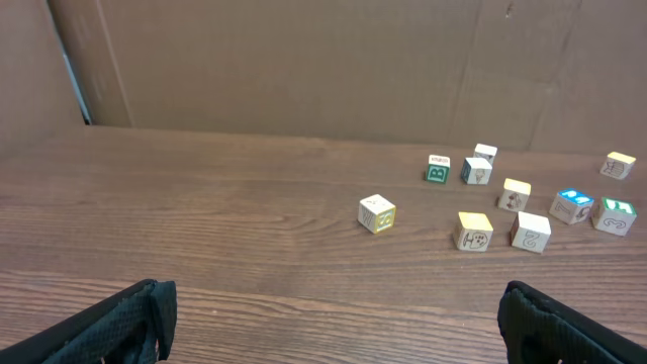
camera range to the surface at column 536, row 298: 7.9 centimeters.
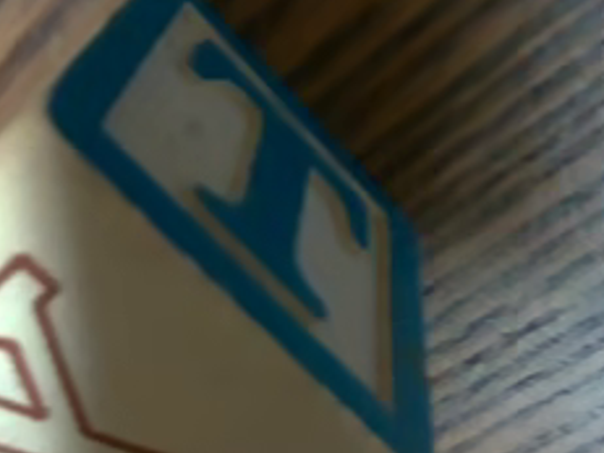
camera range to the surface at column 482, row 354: 7.8 centimeters.
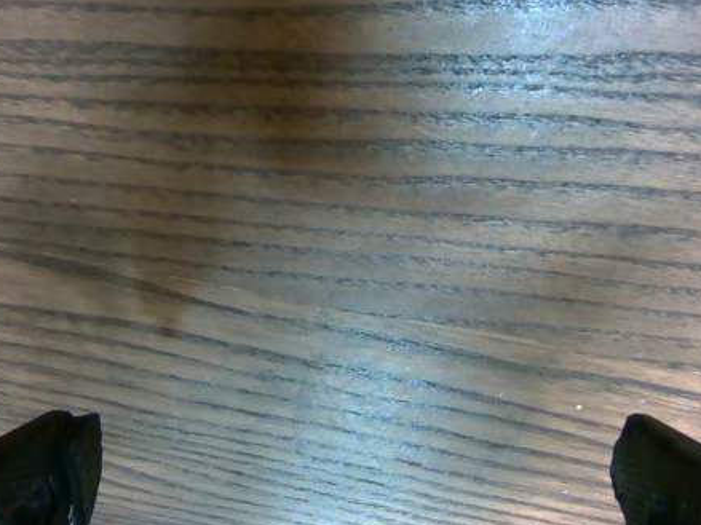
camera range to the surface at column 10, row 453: 7.4 centimeters.
